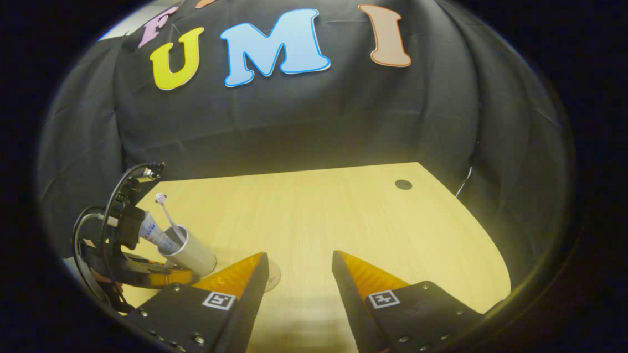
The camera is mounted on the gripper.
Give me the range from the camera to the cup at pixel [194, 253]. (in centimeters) 24.5 cm.
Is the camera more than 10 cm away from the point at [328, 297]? Yes.
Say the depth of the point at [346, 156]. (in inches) 24.3 in.
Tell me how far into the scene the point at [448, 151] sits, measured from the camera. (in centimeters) 55.7 cm.
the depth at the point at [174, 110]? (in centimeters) 55.4 cm.
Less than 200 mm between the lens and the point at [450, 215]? No.
